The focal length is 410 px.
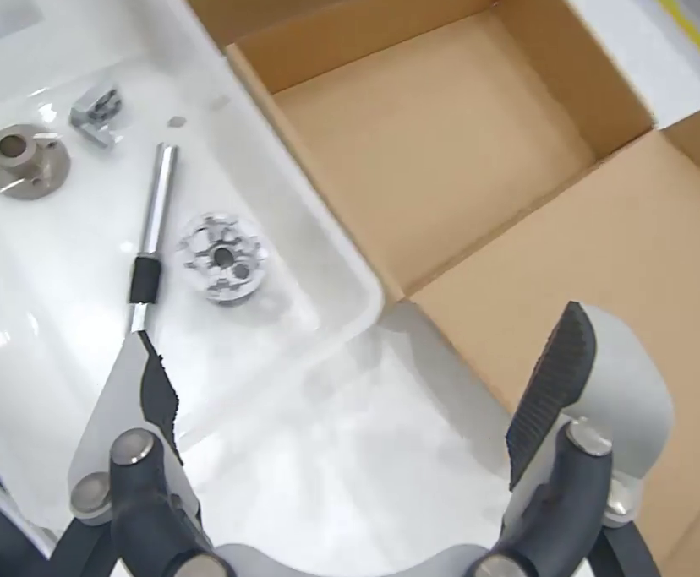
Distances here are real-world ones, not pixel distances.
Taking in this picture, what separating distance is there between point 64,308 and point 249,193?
0.147m

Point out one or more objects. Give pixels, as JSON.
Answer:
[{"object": "clear tray", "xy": [349, 284]}]

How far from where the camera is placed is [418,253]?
0.348 metres

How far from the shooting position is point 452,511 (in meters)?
0.307

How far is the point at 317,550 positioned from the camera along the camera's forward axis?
28.2cm

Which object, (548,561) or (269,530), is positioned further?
(269,530)

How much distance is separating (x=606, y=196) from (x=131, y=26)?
399 millimetres

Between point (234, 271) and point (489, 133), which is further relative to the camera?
point (489, 133)

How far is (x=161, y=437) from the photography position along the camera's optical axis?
86mm

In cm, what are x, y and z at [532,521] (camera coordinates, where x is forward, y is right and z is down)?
(6.5, 3.0, 3.9)

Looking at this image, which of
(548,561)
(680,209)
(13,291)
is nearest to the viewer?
(548,561)

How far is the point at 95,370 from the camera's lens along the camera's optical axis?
0.903 ft

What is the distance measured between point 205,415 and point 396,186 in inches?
9.26

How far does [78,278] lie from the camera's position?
0.284m

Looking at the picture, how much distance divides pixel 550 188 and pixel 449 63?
0.162 metres

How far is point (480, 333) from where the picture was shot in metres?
0.280

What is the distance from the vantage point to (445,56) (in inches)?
15.59

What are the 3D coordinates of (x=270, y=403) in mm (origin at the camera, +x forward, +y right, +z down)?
(296, -57, 82)
